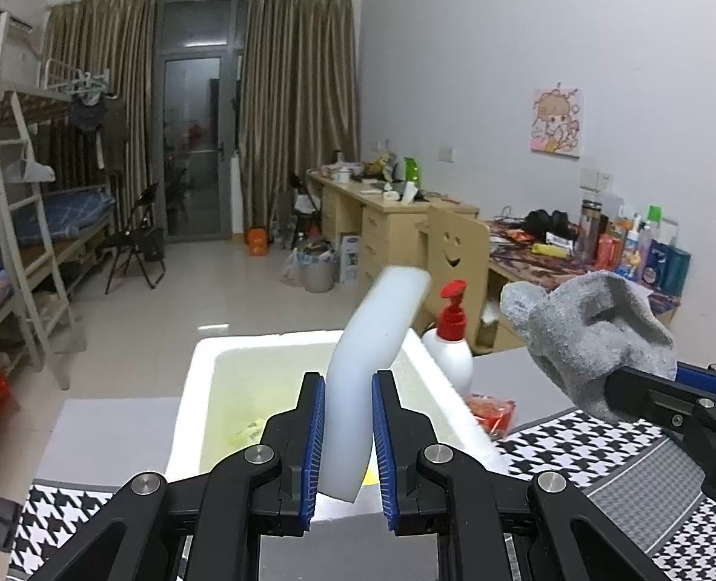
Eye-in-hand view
How far does the surface at 200,107 lie from the point of view of this shot? Don't use digits. -> three hundred thirteen centimetres
camera to the surface at 335,166 distance pls
Don't use digits. -> two hundred ninety-five centimetres
what depth is the surface at 360,42 at
Don't use digits. -> three hundred twenty-three centimetres
Which is farther away in this picture, the surface at 116,482 or the surface at 41,140? -> the surface at 41,140
From the surface at 116,482, how far is the surface at 200,107? Don't use digits. -> three hundred seventy-two centimetres
i need the depth for the surface at 401,577
Don't use digits. -> twenty centimetres
